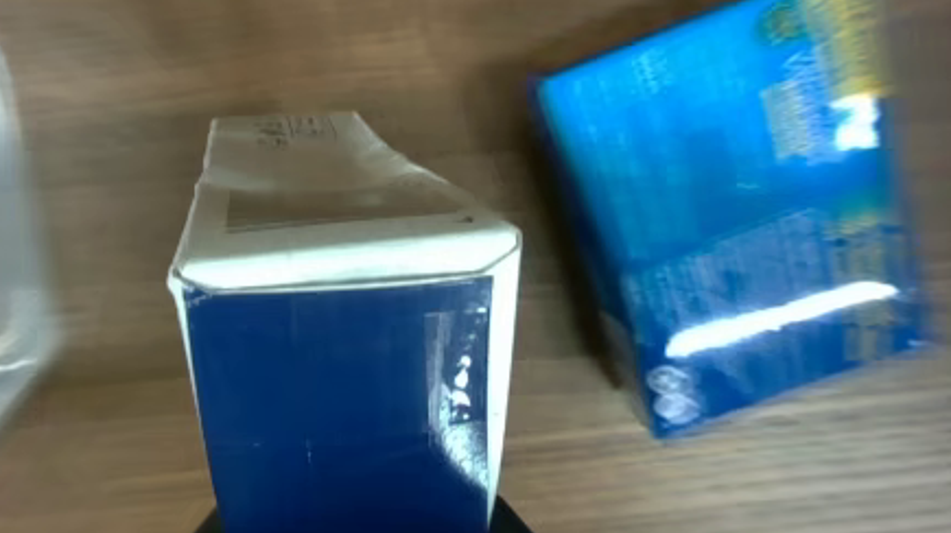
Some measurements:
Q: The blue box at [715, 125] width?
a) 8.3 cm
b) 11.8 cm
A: a)
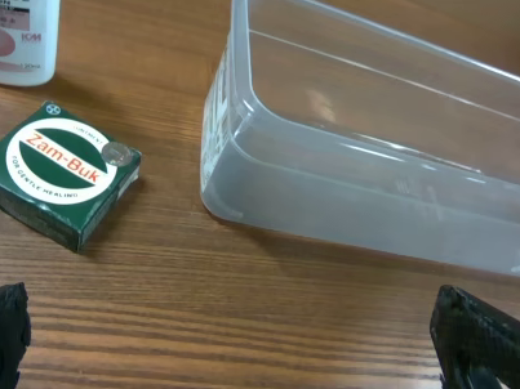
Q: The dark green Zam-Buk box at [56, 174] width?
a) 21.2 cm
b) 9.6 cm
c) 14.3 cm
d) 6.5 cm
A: d)
